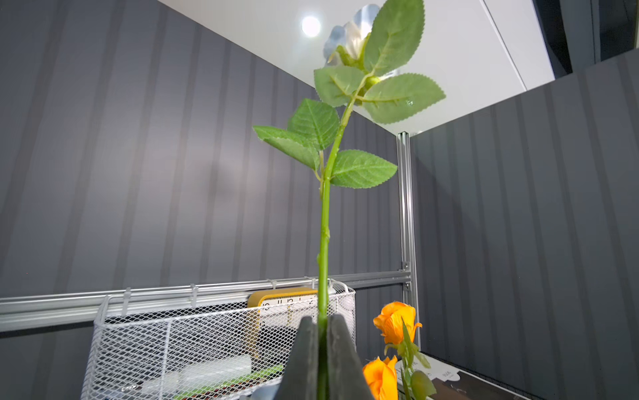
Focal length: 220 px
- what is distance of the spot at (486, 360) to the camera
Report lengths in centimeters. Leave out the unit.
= 56.9
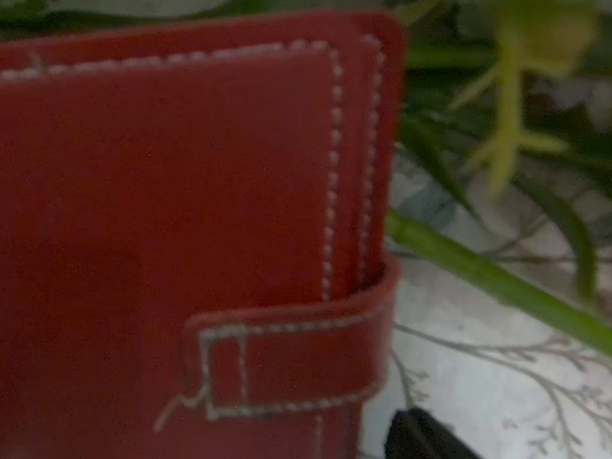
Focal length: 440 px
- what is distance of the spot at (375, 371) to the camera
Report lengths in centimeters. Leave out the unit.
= 8.6
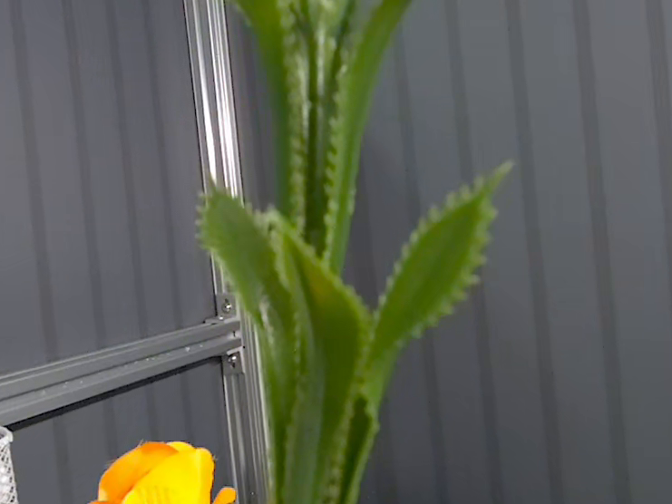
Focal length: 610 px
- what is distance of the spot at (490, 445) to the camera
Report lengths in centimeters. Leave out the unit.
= 59.2
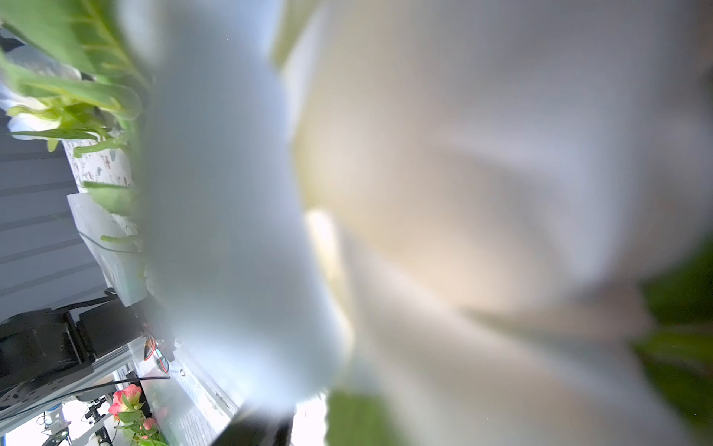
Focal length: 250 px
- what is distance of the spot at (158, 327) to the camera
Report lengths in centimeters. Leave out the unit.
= 33.6
